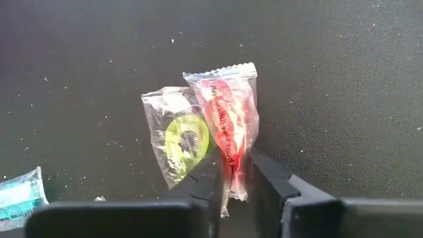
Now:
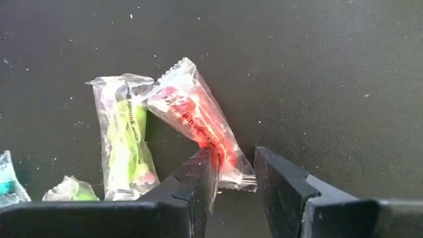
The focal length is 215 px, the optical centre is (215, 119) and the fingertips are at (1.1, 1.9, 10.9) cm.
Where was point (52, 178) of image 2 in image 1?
[79, 197]
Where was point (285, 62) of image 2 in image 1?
[329, 91]
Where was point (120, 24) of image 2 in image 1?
[161, 48]
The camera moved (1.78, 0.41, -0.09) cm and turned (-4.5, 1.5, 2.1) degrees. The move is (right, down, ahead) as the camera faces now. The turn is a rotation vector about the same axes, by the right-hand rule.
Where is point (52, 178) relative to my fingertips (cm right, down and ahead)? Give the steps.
In image 1: (79, 197)
Lens distortion: small
Corrected for the turn = (79, 197) rotated by (4.5, -1.5, -2.1) degrees = (77, 184)
Disparity in x = 77 - 52 = 25 px
Pixels from centre = 77 - 215 = -138 px
Depth = (focal length × move right - pixels from centre × move ahead) / disparity = (215 × 1.78 - (-138) × (-0.09)) / 25 = (382.7 - 12.42) / 25 = 370.28 / 25 = 14.8 cm
Right of the camera ≈ -11.4 cm
Down from the camera ≈ 4.2 cm
Offset = (right, down, depth) - fingertips = (-11.4, 4.2, 14.8) - (1.1, 1.9, 10.9) = (-12.5, 2.3, 3.9) cm
Between the fingers? no
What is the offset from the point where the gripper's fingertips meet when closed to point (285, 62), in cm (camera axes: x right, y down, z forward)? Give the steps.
In image 1: (329, 91)
Lens distortion: small
Corrected for the turn = (329, 91) rotated by (4.5, -1.5, -2.1) degrees = (322, 70)
Disparity in x = 322 - 285 = 37 px
Pixels from centre = 322 - 215 = 107 px
Depth = (focal length × move right - pixels from centre × move ahead) / disparity = (215 × 1.78 - 107 × (-0.09)) / 37 = (382.7 - (-9.63)) / 37 = 392.33 / 37 = 10.6 cm
Right of the camera = (x - centre x) × depth / focal length = (285 - 215) × 10.6 / 215 = 3.5 cm
Down from the camera = (y - centre y) × depth / focal length = (62 - 119) × 10.6 / 215 = -2.8 cm
Offset = (right, down, depth) - fingertips = (3.5, -2.8, 10.6) - (1.1, 1.9, 10.9) = (2.4, -4.7, -0.3) cm
Between the fingers? no
